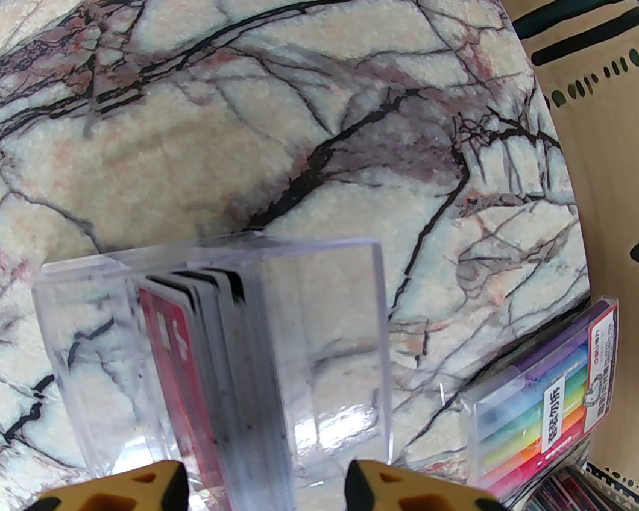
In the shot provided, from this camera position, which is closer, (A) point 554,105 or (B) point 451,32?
(B) point 451,32

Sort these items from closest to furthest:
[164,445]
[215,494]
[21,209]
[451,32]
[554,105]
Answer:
[215,494], [21,209], [164,445], [451,32], [554,105]

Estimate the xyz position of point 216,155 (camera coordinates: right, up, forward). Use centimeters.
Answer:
(-4.0, 3.9, 15.2)

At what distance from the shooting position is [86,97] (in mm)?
135

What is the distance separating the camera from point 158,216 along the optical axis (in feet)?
0.487

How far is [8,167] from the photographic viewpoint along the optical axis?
12.8 centimetres

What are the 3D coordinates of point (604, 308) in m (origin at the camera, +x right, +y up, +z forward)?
(0.186, -0.035, 0.207)

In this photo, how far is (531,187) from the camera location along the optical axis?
197 mm

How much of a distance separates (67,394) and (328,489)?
0.134 m

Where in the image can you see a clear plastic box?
[339,351]

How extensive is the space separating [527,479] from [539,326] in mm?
122

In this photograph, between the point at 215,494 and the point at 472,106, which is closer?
the point at 215,494

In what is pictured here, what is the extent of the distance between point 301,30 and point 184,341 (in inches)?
5.42

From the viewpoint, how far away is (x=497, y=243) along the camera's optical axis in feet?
0.629

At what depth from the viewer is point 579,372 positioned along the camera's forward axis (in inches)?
7.95

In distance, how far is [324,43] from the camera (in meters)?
0.160

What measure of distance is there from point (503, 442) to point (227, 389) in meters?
0.179

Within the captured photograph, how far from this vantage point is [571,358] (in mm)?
198
